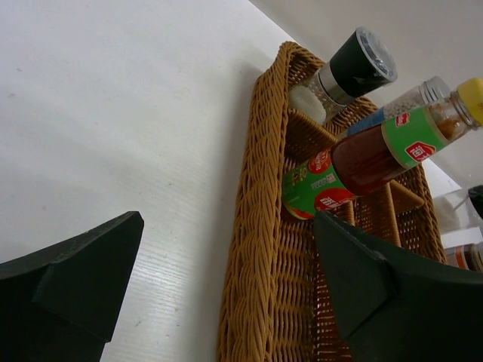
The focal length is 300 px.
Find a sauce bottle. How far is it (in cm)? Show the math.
Position in the image: (349, 170)
Endpoints: (373, 127), (396, 176)
Span in pixels = sqrt((396 - 373)^2 + (176 - 127)^2) = 54 px
Real span ≈ 4.2 cm
Depth = focal length * real span / span in pixels = 300 * 4.2 / 54 = 23.3 cm
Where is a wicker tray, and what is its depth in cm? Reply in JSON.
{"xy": [266, 262], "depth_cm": 20.3}
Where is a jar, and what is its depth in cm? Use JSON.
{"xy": [432, 90], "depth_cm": 30.1}
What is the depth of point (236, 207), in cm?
28.5
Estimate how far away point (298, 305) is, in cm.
27.5
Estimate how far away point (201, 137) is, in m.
0.297
